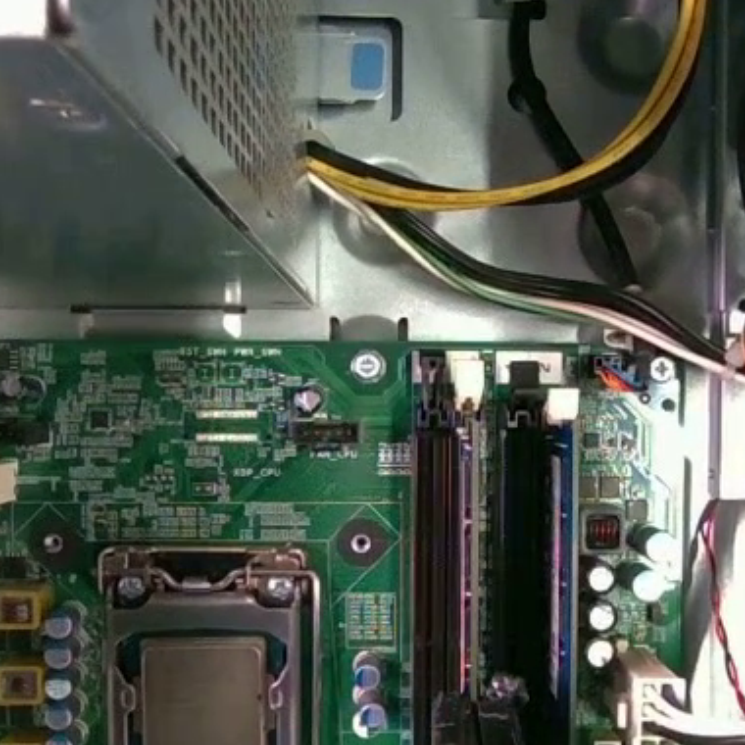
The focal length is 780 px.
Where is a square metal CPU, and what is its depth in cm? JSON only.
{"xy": [204, 687], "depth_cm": 18.5}
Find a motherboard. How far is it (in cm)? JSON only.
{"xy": [130, 587], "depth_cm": 18.7}
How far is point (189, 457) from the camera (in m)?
0.189
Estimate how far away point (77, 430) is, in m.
0.188
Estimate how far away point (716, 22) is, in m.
0.198
